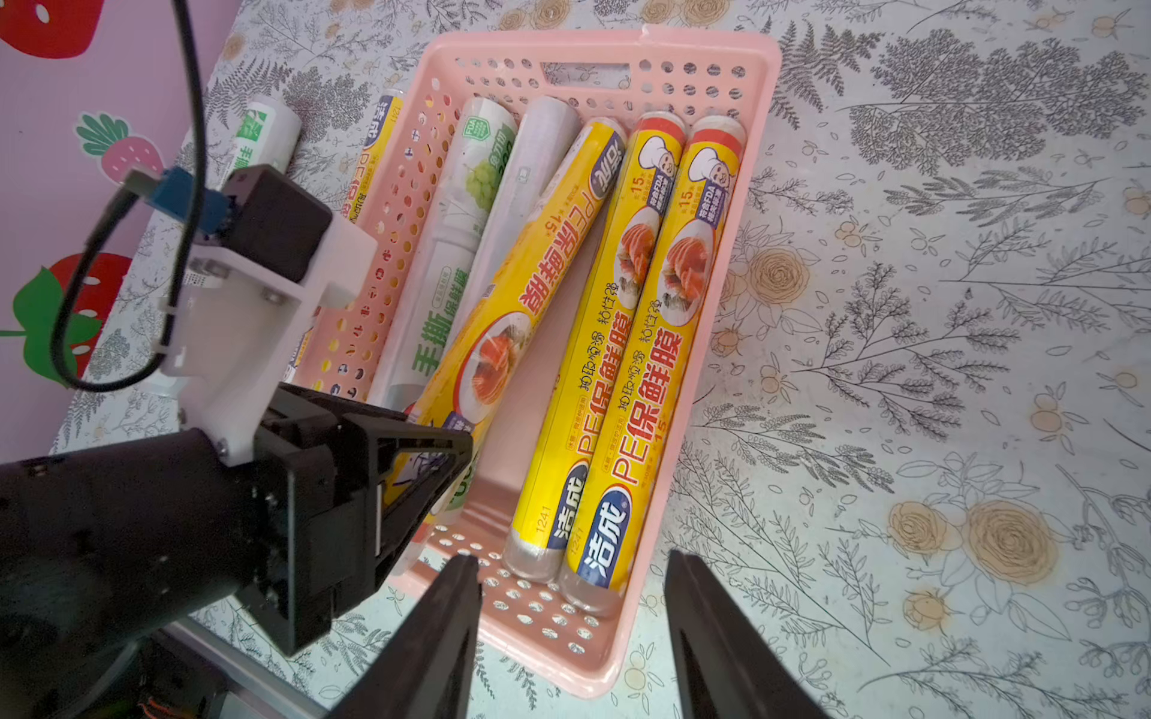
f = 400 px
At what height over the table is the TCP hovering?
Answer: 19.2 centimeters
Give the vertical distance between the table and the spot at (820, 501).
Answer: 0.0 centimeters
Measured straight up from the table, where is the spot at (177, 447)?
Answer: 19.8 centimeters
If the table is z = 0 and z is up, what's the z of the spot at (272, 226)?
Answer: 19.8 centimeters
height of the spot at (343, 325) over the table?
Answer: 6.2 centimeters
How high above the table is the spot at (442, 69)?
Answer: 6.9 centimeters
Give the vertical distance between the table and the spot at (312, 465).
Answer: 18.3 centimeters
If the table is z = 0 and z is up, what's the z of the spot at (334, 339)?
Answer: 6.4 centimeters
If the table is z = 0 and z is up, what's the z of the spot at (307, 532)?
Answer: 17.8 centimeters
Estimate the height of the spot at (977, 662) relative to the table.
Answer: 0.0 centimeters
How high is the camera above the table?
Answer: 29.2 centimeters
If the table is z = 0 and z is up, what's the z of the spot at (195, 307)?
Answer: 20.2 centimeters
